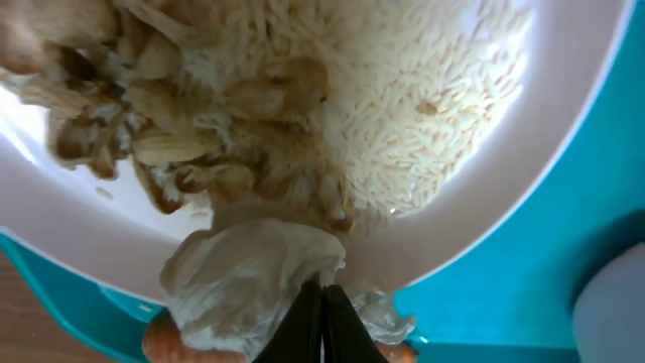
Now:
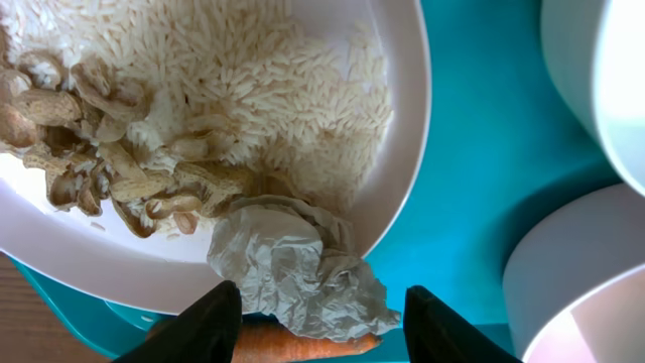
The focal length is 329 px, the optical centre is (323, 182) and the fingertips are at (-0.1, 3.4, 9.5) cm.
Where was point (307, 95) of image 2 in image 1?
[418, 50]
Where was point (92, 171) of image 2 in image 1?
[113, 120]
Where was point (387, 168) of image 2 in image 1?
[491, 159]
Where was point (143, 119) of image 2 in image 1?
[202, 51]
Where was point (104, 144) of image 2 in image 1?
[139, 83]
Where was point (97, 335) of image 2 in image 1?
[82, 320]
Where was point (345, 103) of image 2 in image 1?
[460, 68]
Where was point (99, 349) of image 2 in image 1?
[80, 336]
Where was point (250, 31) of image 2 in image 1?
out of view
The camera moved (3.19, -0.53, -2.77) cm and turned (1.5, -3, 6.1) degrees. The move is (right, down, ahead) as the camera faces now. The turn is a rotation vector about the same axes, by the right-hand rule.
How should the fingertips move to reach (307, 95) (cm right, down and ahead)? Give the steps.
In image 1: (418, 50)
Lens distortion: small
Without the rotation = (418, 50) rotated by (-1.5, 3, -6.1) degrees = (422, 48)
Parallax in x = 422 - 307 = 115 px
Pixels from centre = 422 - 323 = 99 px
Depth = (focal length × move right - pixels from centre × move ahead) / parallax = (329 × 3.19 - 99 × (-2.77)) / 115 = (1049.51 - (-274.23)) / 115 = 1323.74 / 115 = 11.5 cm
Right of the camera = (x - centre x) × depth / focal length = (307 - 323) × 11.5 / 329 = -0.6 cm
Down from the camera = (y - centre y) × depth / focal length = (95 - 182) × 11.5 / 329 = -3.0 cm
Offset = (right, down, depth) - fingertips = (-0.6, -3.0, 11.5) - (-0.1, 3.4, 9.5) = (-0.5, -6.4, 2.0) cm
If I closed now, would that point be between the fingertips? no
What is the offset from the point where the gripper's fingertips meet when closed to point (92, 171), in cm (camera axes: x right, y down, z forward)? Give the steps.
In image 1: (113, 120)
Lens distortion: small
Without the rotation = (113, 120) rotated by (-1.5, 3, -6.1) degrees = (132, 152)
Parallax in x = 132 - 92 = 40 px
Pixels from centre = 132 - 323 = -191 px
Depth = (focal length × move right - pixels from centre × move ahead) / parallax = (329 × 3.19 - (-191) × (-2.77)) / 40 = (1049.51 - 529.07) / 40 = 520.44 / 40 = 13.0 cm
Right of the camera ≈ -9.3 cm
Down from the camera ≈ -0.4 cm
Offset = (right, down, depth) - fingertips = (-9.3, -0.4, 13.0) - (-0.1, 3.4, 9.5) = (-9.2, -3.8, 3.5) cm
If I closed now, would that point be between the fingertips? no
